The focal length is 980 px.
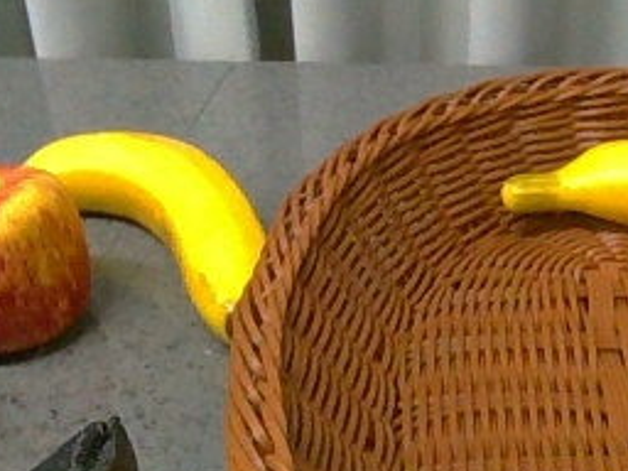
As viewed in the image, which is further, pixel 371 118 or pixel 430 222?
pixel 371 118

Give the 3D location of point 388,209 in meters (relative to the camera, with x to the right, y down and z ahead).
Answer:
(0.030, -0.010, 0.380)

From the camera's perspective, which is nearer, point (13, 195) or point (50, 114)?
point (13, 195)

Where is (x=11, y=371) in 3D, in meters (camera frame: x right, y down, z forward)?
(-0.113, 0.051, 0.381)

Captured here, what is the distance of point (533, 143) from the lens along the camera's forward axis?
420 mm

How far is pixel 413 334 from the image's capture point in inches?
14.22

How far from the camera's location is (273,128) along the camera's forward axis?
1.836 ft

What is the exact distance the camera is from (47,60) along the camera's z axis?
2.194 ft

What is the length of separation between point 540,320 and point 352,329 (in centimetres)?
8.0

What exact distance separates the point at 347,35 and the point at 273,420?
0.443 m

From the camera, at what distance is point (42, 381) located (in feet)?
1.227

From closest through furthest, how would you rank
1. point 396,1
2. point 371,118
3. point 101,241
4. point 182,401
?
point 182,401, point 101,241, point 371,118, point 396,1

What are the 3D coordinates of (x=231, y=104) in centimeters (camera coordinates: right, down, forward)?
(-4.8, -7.9, 59.4)

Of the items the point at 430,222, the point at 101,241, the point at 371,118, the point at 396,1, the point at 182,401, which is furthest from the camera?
the point at 396,1

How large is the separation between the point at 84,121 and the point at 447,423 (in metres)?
0.340

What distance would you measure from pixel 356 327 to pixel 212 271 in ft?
0.223

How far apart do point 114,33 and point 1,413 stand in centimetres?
38.9

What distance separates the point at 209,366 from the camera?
375 millimetres

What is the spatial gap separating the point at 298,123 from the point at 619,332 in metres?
0.262

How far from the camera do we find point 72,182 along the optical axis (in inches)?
18.21

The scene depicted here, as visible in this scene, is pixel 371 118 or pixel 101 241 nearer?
pixel 101 241

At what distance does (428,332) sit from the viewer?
363 millimetres

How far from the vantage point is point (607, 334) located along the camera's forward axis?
0.356 meters
